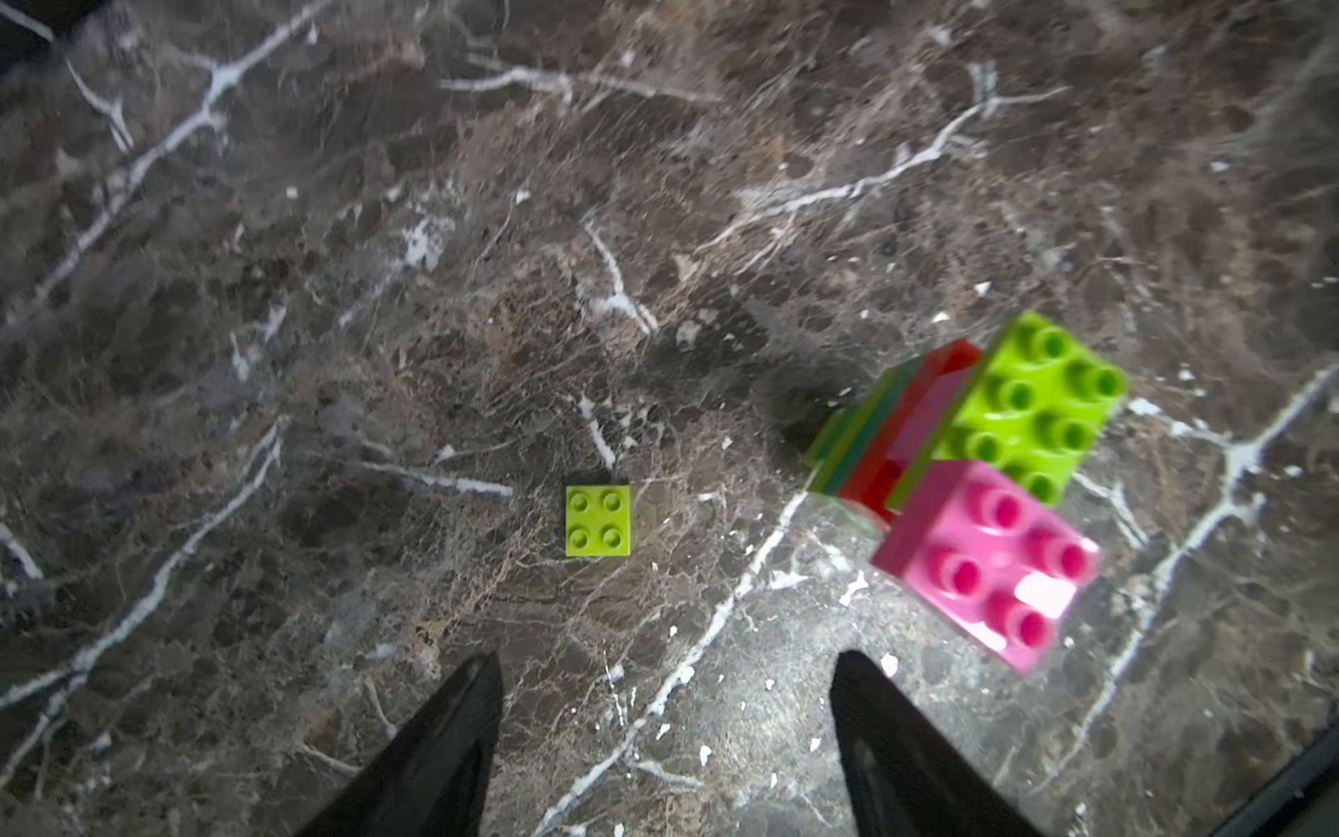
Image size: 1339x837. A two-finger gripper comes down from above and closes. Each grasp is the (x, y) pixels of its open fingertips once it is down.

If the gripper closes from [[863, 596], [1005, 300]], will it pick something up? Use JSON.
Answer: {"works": true}

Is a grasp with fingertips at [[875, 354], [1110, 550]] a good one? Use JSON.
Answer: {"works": true}

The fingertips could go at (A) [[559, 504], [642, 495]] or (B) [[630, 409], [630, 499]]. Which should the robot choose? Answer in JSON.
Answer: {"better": "A", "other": "finger_hits_object"}

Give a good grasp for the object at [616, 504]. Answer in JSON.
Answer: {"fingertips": [[551, 518], [652, 518]]}

